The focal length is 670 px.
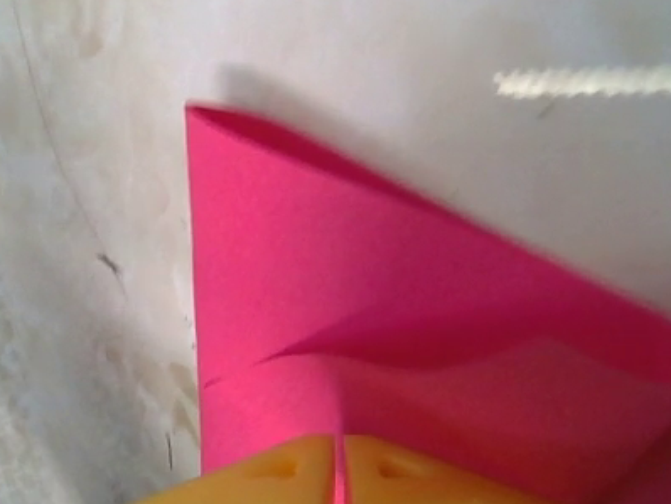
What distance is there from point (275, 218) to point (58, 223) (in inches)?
3.81

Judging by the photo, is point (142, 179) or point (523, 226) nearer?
point (523, 226)

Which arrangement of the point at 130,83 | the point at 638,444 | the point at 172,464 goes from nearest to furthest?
the point at 638,444 → the point at 130,83 → the point at 172,464

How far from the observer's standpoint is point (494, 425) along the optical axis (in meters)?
0.073

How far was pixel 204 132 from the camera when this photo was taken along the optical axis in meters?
0.096

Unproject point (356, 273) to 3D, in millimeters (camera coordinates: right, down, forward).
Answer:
(3, 3, 83)

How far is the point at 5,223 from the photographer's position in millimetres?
203

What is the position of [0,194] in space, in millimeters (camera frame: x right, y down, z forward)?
(-101, -17, 198)

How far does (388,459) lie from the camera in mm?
82

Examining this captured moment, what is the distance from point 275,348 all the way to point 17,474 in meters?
0.234

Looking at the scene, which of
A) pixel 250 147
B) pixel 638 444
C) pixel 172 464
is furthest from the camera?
pixel 172 464

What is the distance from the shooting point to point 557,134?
6.1 cm

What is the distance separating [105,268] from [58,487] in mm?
123

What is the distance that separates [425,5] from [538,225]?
1.01 inches

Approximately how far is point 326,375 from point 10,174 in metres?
0.136

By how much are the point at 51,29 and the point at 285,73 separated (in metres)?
0.080

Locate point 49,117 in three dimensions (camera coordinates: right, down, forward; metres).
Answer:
(-0.067, -0.032, 0.153)

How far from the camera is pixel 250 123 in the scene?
0.307 ft

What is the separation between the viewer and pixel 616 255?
2.37 inches

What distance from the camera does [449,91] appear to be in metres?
0.069

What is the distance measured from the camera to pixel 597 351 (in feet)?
0.204

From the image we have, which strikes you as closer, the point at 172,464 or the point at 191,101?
the point at 191,101
